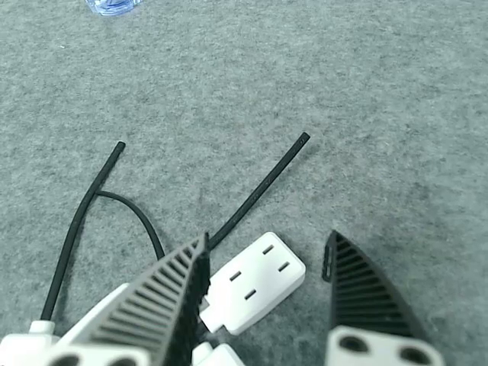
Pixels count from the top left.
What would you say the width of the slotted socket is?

I'd put it at 1.3 inches.

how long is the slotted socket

I'd say 2.2 inches.

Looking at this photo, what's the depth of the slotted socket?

Depth: 6.8 inches.

